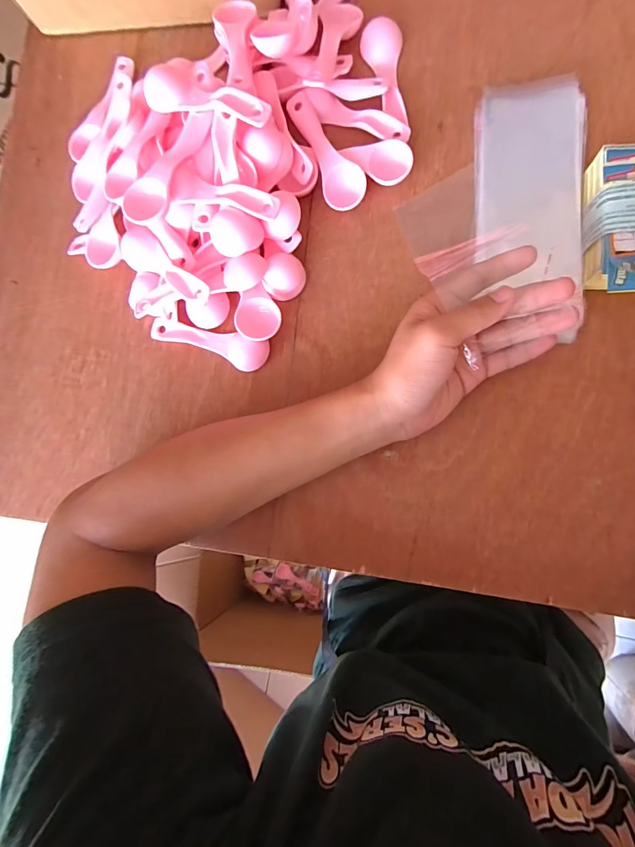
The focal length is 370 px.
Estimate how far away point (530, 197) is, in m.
0.285
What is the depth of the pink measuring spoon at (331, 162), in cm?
31.8
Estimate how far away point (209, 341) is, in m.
0.307
